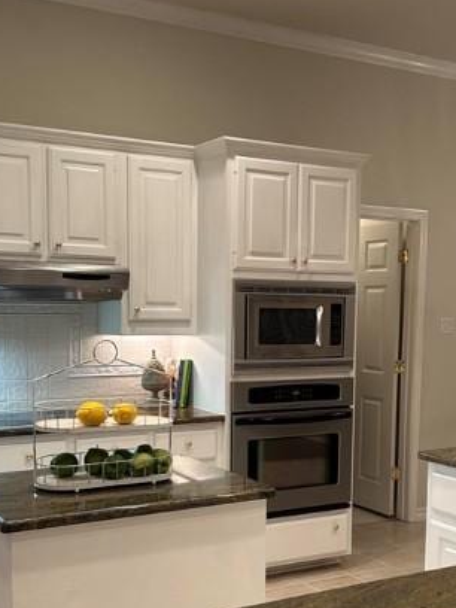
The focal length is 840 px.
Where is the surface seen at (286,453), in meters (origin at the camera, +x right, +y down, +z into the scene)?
(0.32, 0.81, 4.47)

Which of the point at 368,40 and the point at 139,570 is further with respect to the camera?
the point at 368,40

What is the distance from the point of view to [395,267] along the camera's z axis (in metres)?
5.79

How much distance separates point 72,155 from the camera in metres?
4.22

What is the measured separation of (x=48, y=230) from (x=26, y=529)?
86.6 inches

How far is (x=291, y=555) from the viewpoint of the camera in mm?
4432

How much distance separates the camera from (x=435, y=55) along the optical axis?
5605 millimetres

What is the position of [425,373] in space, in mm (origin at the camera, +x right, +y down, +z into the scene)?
(1348, 474, 5700)

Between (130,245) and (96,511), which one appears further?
(130,245)

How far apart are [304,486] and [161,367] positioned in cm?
102

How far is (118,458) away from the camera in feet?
8.45

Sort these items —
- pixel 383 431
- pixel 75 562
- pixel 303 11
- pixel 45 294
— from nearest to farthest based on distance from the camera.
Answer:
pixel 75 562
pixel 45 294
pixel 303 11
pixel 383 431

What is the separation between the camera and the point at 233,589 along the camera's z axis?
2.53 meters

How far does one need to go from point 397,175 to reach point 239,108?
1196 mm

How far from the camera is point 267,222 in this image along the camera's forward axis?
4.45m

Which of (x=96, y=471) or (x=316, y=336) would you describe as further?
(x=316, y=336)

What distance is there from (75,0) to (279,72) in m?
1.27

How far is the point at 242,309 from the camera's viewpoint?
4363 mm

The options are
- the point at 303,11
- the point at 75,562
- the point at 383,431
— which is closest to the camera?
the point at 75,562

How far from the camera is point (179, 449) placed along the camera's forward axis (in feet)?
13.7

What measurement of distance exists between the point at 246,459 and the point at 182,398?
51 centimetres

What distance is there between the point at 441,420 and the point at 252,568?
3507 mm

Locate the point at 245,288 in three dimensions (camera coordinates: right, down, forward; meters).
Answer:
(0.09, -0.08, 4.38)
